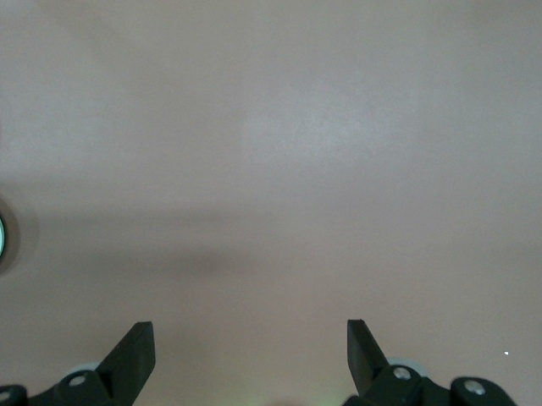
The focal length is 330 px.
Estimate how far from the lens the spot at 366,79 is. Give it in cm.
Roughly 61.8 cm
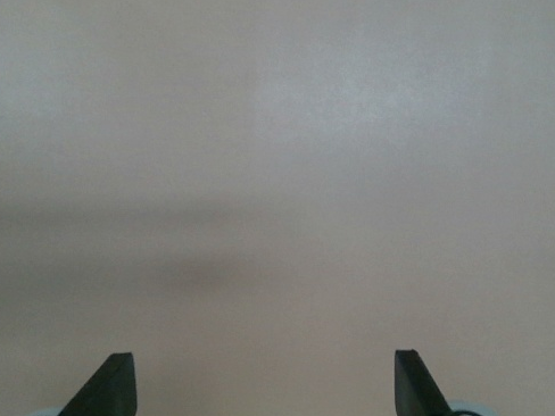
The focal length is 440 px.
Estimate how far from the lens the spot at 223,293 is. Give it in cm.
Roughly 67.2 cm
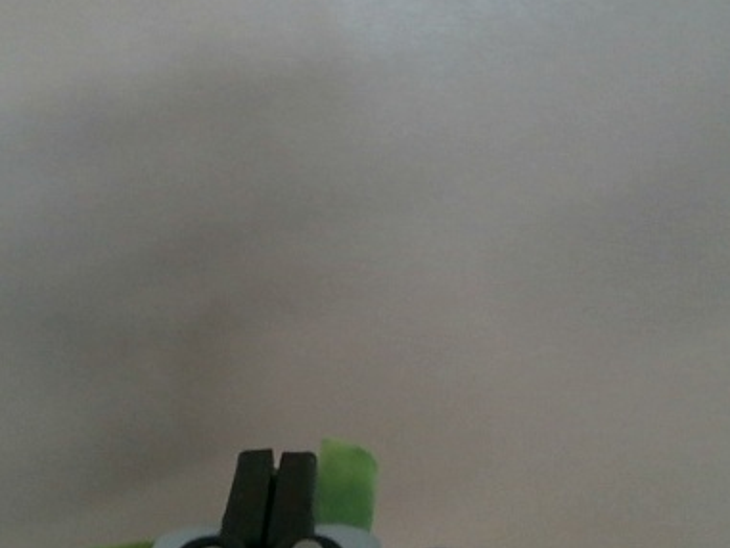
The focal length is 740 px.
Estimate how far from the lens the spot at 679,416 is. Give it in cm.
Roughly 45.0 cm
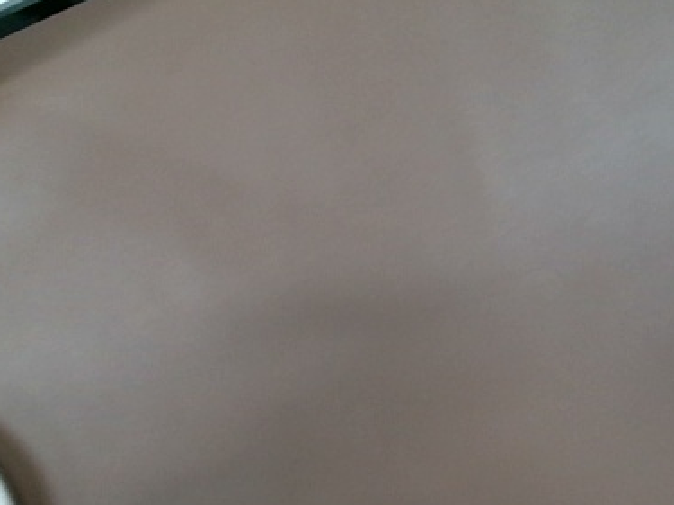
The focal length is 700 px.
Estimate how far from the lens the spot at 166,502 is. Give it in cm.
Roughly 53.6 cm
